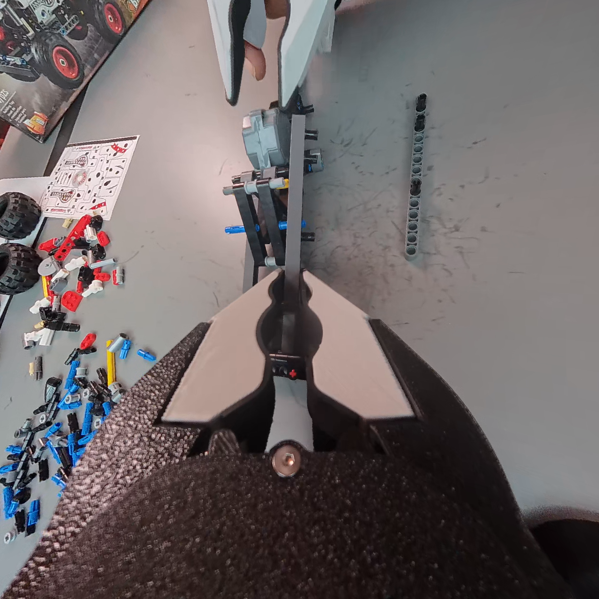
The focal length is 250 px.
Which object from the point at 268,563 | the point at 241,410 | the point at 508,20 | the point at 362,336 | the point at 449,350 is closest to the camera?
the point at 268,563

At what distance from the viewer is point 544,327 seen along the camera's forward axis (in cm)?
12.8

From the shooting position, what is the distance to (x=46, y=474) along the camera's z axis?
20.5cm

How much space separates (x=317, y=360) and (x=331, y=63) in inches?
10.38

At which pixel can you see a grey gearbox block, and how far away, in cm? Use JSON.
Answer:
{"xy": [264, 139], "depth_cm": 15.5}

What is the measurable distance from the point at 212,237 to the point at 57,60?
0.356 m

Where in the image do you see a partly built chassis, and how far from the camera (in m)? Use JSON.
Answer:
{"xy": [262, 207], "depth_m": 0.153}

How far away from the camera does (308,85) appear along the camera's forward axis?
220mm

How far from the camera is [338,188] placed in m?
0.187

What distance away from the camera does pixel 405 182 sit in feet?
0.561

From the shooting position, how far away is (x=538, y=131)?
0.151 m

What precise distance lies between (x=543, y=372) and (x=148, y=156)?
14.57 inches

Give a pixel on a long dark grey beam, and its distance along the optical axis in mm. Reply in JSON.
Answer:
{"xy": [295, 194], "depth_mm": 145}

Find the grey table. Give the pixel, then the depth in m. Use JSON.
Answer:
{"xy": [486, 356], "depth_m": 0.133}

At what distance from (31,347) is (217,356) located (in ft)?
0.975

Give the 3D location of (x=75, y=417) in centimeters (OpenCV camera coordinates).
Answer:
(-18.8, 9.9, 21.1)

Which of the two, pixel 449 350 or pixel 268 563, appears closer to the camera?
pixel 268 563

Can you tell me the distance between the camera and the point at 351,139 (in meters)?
0.193

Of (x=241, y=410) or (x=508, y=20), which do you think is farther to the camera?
(x=508, y=20)

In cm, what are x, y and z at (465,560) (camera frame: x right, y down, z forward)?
(2.6, 4.1, 4.0)

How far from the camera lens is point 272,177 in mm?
149
